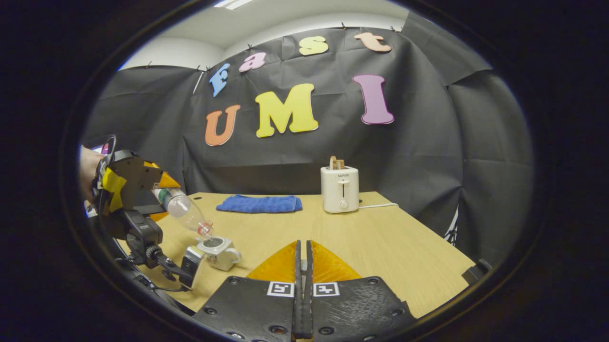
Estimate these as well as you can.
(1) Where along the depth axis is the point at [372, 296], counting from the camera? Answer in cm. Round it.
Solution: 5 cm
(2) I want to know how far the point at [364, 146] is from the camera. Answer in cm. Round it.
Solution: 69 cm
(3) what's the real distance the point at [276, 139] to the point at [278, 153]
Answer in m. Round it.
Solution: 0.09 m
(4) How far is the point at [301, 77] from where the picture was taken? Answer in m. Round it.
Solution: 0.71 m
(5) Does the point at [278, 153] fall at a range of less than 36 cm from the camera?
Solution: no
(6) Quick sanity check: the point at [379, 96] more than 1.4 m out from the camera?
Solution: no
